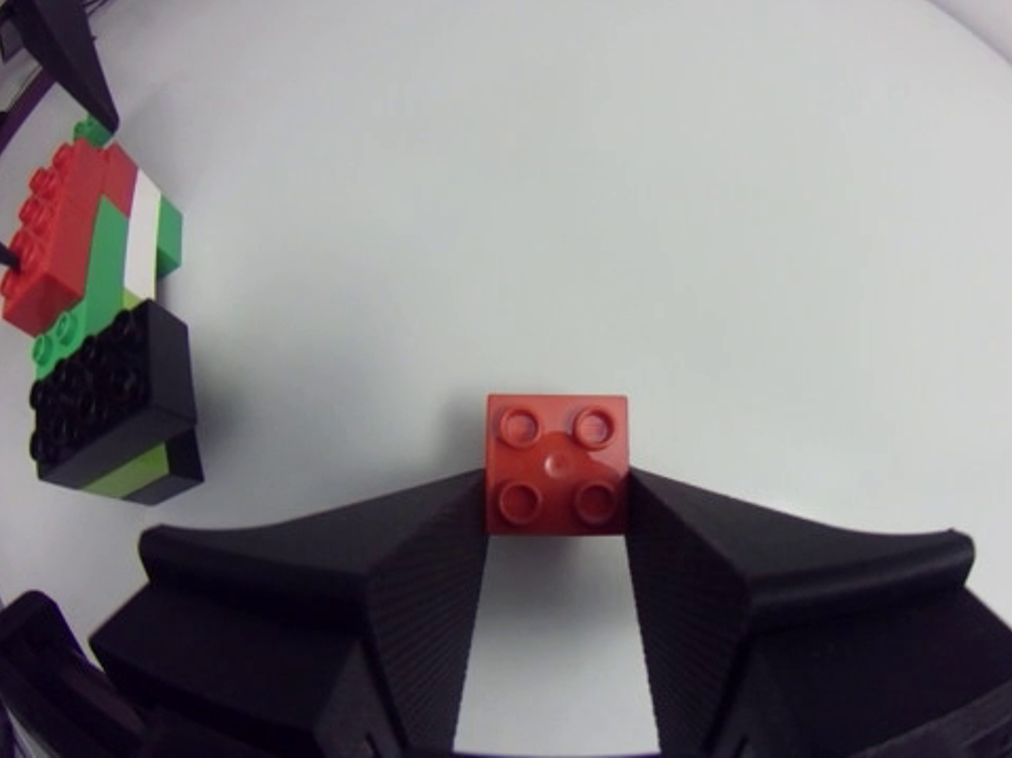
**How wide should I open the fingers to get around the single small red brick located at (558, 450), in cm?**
About 3 centimeters, judging by the image.

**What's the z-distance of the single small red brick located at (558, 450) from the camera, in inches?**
It's about 4 inches away.

